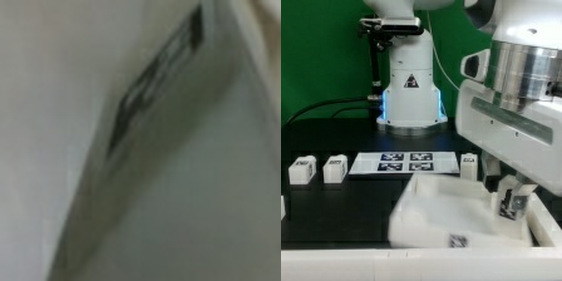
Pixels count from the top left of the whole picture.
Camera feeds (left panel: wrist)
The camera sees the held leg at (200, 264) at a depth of 2 inches.
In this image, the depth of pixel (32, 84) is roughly 6 inches.
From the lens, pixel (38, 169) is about 6 inches away.
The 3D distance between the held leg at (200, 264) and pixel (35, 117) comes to 4 inches.
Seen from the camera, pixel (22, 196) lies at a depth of 7 inches.
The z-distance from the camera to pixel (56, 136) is 6 inches.
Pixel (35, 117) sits 6 inches from the camera.
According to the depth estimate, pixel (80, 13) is 6 inches from the camera.
